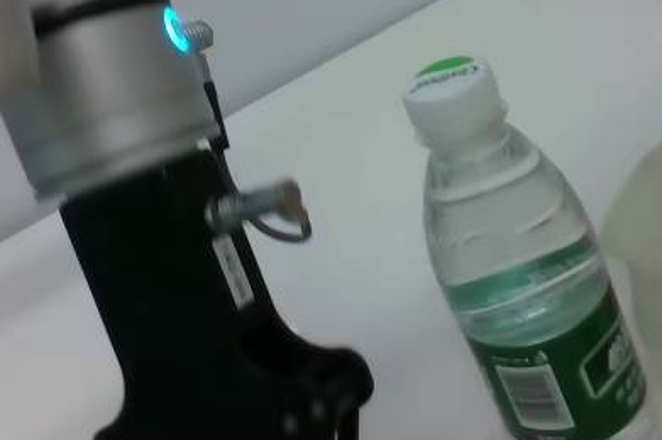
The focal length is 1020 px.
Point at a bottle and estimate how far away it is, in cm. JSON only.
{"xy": [512, 239], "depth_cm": 35.2}
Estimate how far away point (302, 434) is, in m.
0.29
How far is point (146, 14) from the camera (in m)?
0.30
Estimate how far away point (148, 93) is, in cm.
29.0
